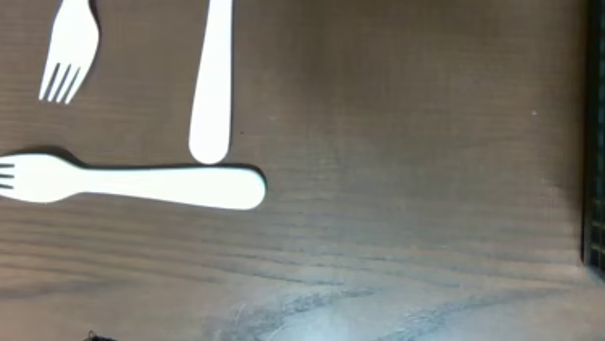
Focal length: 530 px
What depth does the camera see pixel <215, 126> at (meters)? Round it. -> 0.30 m
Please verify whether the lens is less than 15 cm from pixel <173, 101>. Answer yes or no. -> No
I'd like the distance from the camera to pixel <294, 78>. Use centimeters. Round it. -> 30 cm
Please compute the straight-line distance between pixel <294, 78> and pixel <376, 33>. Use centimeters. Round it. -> 5 cm
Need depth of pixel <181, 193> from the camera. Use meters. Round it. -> 0.30 m
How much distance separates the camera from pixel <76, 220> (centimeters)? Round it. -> 31 cm
